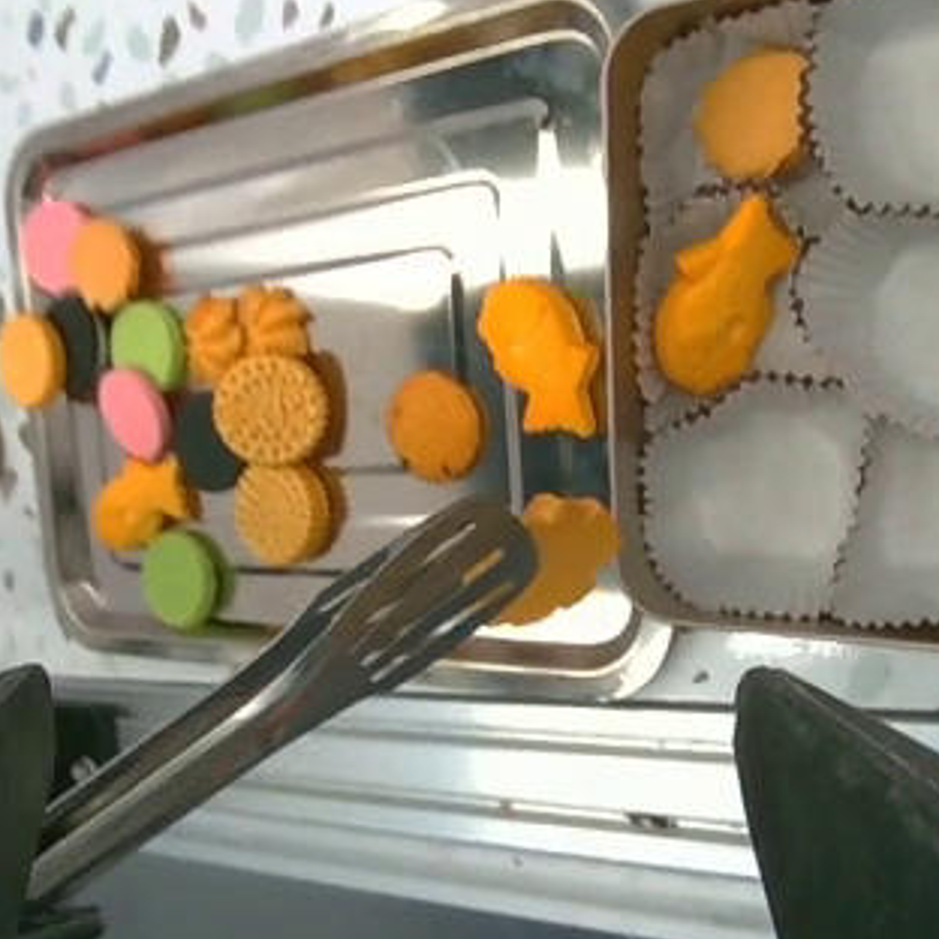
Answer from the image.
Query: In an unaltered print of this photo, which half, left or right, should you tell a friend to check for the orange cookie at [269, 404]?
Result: left
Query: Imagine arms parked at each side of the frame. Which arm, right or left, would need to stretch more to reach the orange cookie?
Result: right
